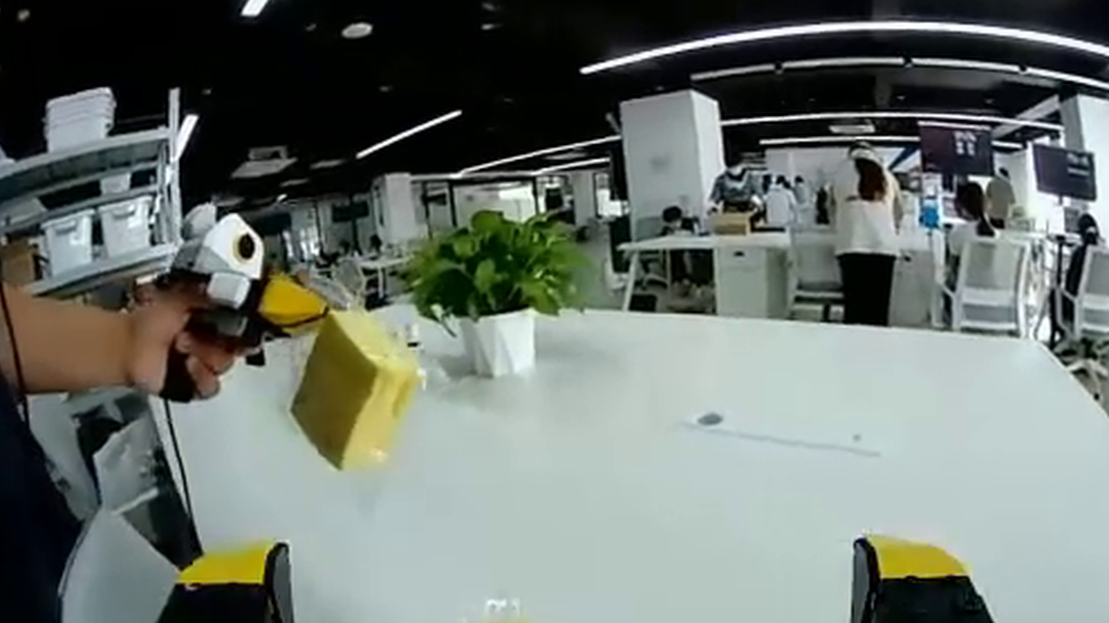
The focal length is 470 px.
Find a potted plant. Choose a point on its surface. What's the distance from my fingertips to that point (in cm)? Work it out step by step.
Where the fingertips would meet: at (611, 532), depth ≈ 12.8 cm
Potted plant: at (482, 276), depth ≈ 79.4 cm
Forward = object depth - fingertip depth = 79.4 - 12.8 = 66.6 cm
Right of the fingertips ≈ -16.4 cm
Down from the fingertips ≈ -16.3 cm
Straight-line distance = √(forward² + right² + down²) = √(66.6² + (-16.4)² + (-16.3)²) = 70.5 cm
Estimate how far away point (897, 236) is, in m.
2.217
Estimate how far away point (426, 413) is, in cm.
77.8
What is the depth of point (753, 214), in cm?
406.4
